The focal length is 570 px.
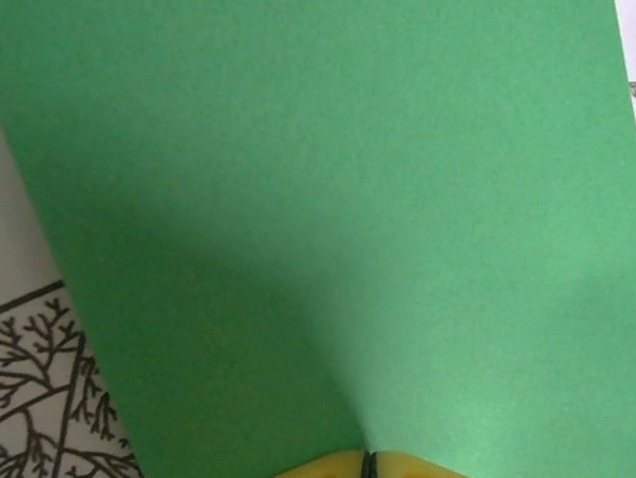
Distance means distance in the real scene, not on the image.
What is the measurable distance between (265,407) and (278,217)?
27 millimetres

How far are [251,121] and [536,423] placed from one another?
0.271 ft

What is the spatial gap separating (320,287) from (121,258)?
0.090 feet

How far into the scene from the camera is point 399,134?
0.276 feet

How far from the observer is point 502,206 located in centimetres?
9.7

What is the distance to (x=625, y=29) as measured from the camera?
0.360ft

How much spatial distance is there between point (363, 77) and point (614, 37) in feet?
0.20

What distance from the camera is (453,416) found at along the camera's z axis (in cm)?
9.8

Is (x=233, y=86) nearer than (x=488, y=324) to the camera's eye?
Yes

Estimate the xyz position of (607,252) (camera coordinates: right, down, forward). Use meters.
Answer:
(0.061, 0.003, 0.116)

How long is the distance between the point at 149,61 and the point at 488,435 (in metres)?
0.09

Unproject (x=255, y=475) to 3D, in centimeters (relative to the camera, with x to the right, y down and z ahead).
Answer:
(-0.9, 3.4, 8.0)

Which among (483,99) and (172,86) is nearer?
(172,86)

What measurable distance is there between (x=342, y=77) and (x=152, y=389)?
48 millimetres

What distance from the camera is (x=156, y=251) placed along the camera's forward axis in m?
0.07

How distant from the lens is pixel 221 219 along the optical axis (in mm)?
72

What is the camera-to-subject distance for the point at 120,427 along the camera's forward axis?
2.79 inches

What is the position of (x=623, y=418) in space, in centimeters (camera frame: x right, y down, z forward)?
(7.3, 4.3, 12.9)

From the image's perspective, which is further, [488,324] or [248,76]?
[488,324]

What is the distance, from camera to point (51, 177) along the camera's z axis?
63 mm

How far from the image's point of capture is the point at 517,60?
0.308 feet
